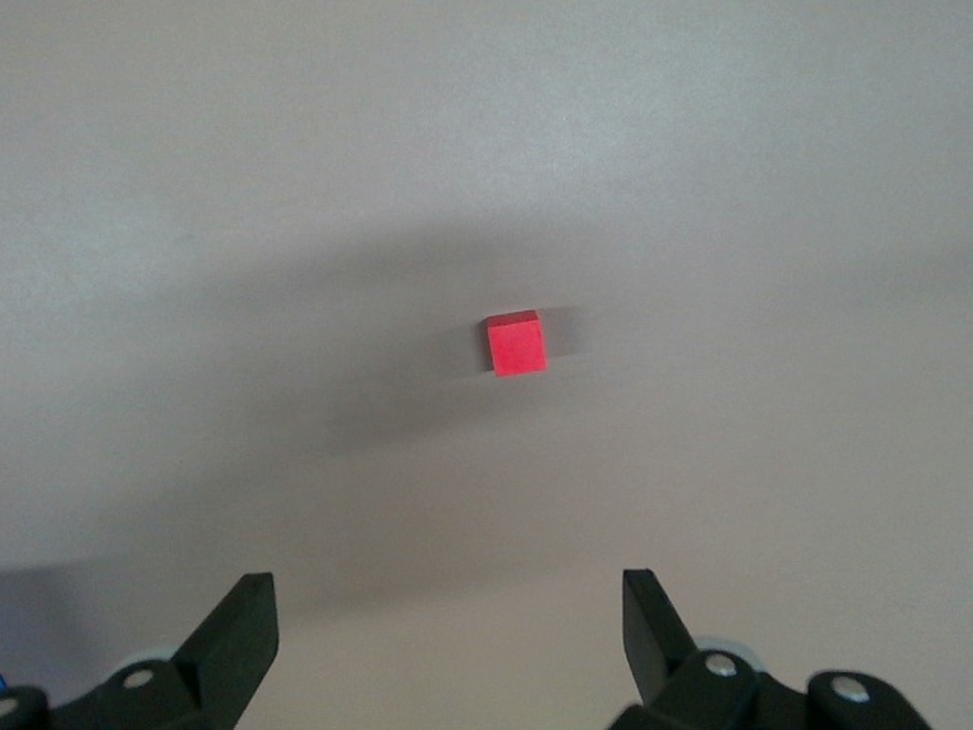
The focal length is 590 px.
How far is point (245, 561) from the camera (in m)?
0.480
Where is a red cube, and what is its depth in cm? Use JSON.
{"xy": [514, 333], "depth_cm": 39.4}
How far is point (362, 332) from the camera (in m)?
0.426
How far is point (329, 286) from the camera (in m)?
0.416
